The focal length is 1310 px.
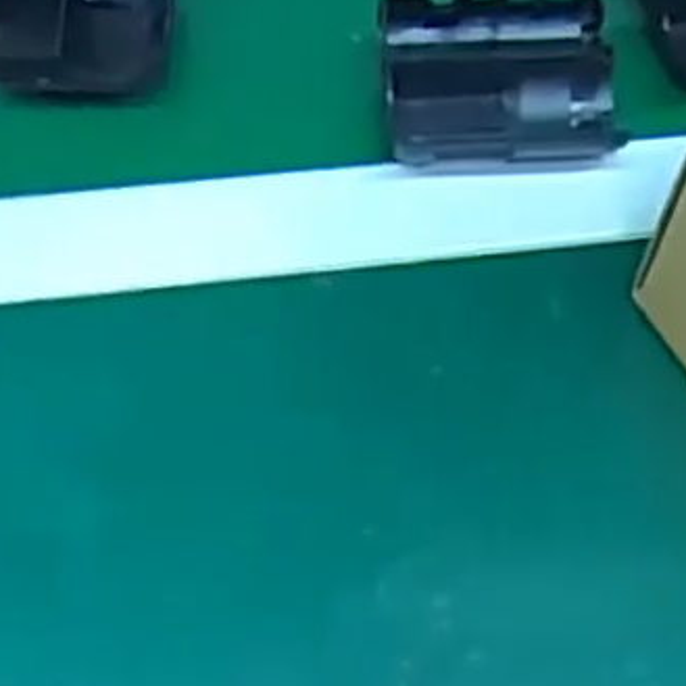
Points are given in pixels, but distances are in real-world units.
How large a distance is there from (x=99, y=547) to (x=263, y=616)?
5.1cm

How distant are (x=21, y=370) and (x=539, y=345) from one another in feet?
0.53

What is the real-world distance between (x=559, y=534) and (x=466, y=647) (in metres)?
0.05

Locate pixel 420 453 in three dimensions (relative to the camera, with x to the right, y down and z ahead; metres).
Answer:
(0.023, 0.034, 0.398)

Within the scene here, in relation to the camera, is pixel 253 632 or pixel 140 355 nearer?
pixel 253 632

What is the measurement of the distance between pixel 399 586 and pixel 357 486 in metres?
0.03

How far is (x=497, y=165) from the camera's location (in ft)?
1.48

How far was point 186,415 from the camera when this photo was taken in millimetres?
390

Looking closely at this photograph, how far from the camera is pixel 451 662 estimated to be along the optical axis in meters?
0.36

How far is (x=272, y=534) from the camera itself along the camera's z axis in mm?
377

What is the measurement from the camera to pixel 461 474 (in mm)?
395

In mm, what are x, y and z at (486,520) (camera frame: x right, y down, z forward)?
(43, 53, 387)

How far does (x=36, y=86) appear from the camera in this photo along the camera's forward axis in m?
0.46

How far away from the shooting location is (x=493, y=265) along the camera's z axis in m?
0.45

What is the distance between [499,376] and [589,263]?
0.189 ft

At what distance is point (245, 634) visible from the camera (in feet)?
1.18

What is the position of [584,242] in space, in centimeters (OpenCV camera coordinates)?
(8.2, -3.3, 45.0)

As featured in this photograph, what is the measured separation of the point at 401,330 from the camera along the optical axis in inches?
16.68

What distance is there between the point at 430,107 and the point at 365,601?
18.0 cm

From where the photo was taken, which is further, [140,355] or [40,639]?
[140,355]
